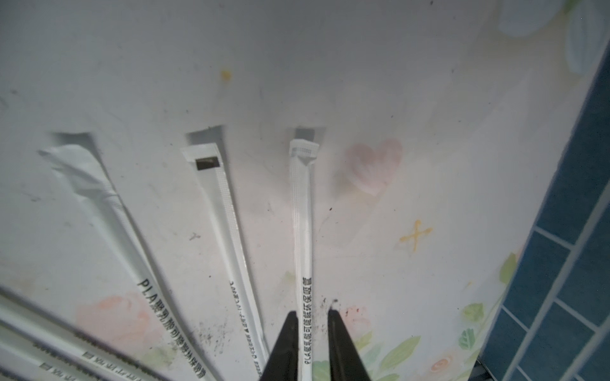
Operator here: in the gripper camera, should I jog up or down to aim at the straws @ x=302, y=231? Return JSON. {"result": "up"}
How far left or right of the fingertips is the straws @ x=302, y=231, in millimeters? Return JSON. Positive means left. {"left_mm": 4}
Along the line the hand is pointing, how far ahead of the fingertips does the straws @ x=302, y=231 lie, in millimeters? Return JSON. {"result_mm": 47}
